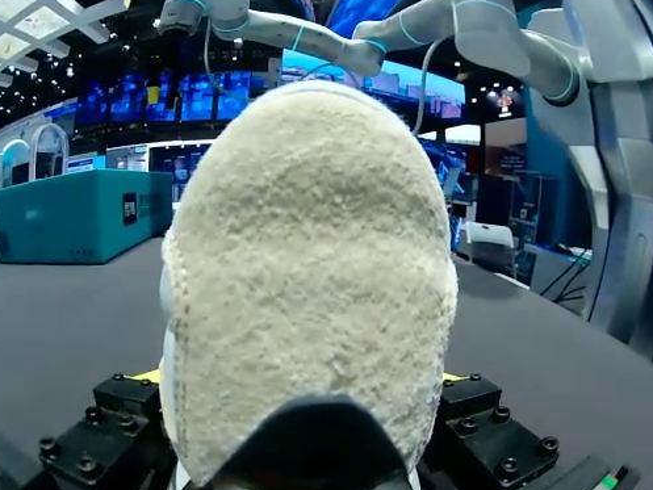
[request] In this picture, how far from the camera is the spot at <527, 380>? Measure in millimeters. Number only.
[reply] 136
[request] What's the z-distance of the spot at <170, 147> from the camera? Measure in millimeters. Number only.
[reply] 4788
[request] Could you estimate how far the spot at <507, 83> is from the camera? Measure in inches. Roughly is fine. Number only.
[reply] 132
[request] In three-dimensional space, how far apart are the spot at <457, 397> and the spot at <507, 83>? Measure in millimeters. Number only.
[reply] 5311
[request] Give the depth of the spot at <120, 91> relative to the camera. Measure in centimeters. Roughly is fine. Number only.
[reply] 393
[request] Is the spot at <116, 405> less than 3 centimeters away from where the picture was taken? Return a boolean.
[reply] false
